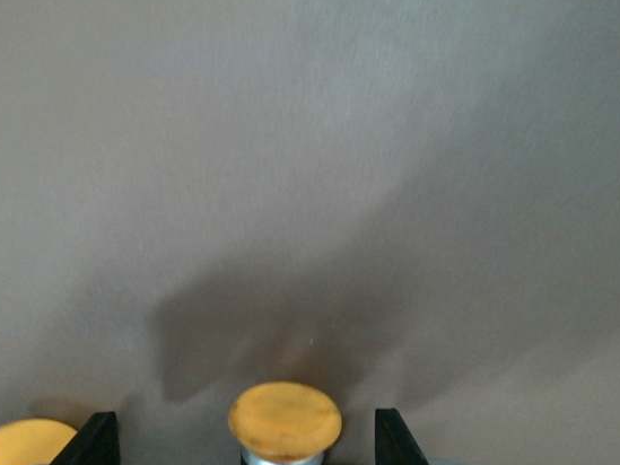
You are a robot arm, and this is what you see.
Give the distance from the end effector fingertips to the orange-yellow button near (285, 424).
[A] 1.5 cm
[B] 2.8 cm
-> B
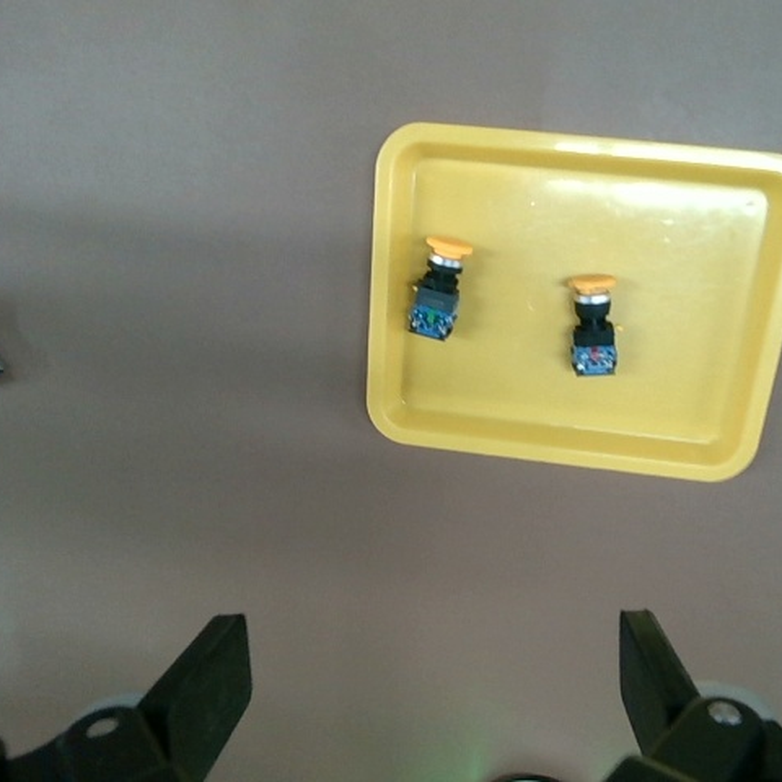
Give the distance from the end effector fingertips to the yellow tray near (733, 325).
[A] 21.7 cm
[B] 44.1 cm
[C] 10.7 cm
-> B
